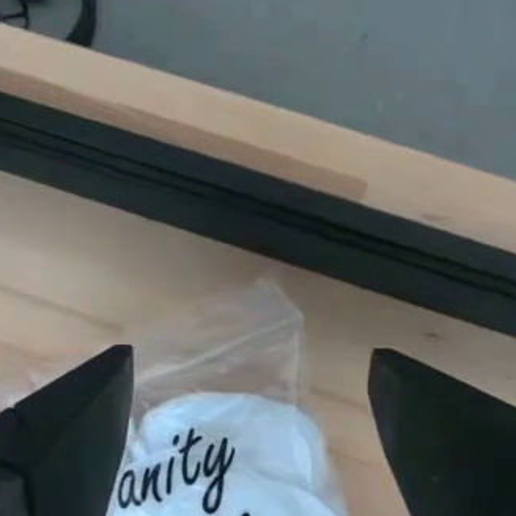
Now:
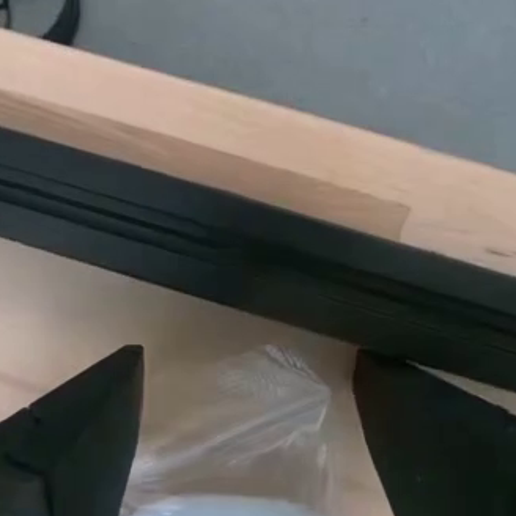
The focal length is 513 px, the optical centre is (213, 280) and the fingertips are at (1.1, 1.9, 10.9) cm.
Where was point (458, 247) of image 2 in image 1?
[405, 211]
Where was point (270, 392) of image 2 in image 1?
[254, 317]
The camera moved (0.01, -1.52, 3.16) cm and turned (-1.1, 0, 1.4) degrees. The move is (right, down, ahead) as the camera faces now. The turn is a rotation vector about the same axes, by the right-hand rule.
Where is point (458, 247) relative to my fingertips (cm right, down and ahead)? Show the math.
In image 1: (405, 211)
Lens distortion: small
With the camera's turn undone = (405, 211) rotated by (1.1, 0, -1.4) degrees = (404, 196)
Shift in x = 404 - 458 = -54 px
Pixels from centre = 404 - 213 = 191 px
Depth = (focal length · move right - pixels from centre · move ahead) / shift = (513 · 0.01 - 191 · 3.16) / (-54) = (5.13 - 603.56) / (-54) = -598.43 / (-54) = 11.1 cm
Right of the camera = (x - centre x) · depth / focal length = (458 - 213) · 11.1 / 513 = 5.3 cm
Down from the camera = (y - centre y) · depth / focal length = (247 - 280) · 11.1 / 513 = -0.7 cm
From the fingertips = (right, down, depth) - fingertips = (5.3, -0.7, 11.1) - (1.1, 1.9, 10.9) = (4.2, -2.6, 0.2) cm
If I closed now, would that point be between the fingertips? no
